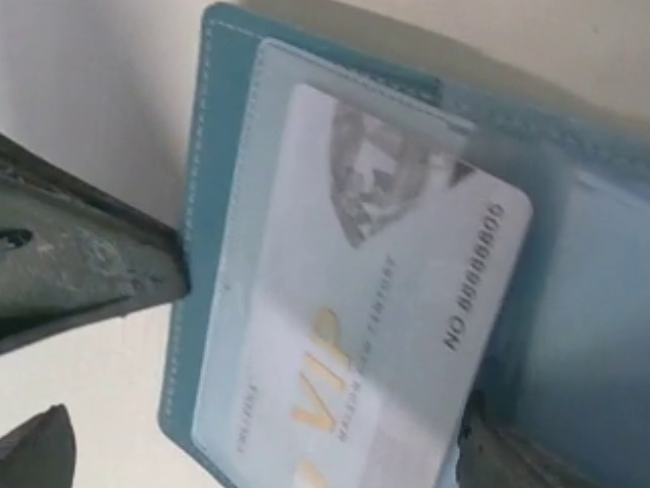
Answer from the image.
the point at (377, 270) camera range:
0.153 meters
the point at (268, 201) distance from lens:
0.171 meters
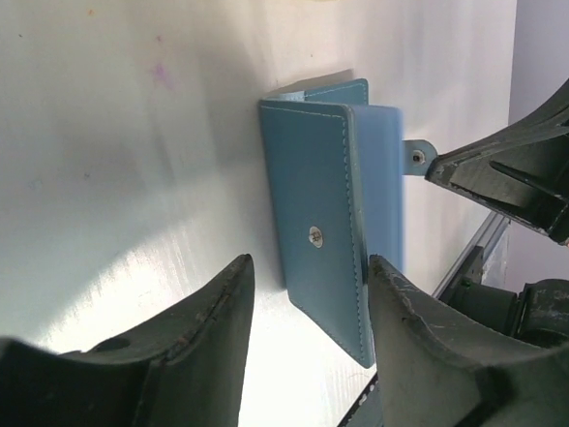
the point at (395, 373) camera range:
0.097 meters
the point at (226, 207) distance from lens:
0.185 meters
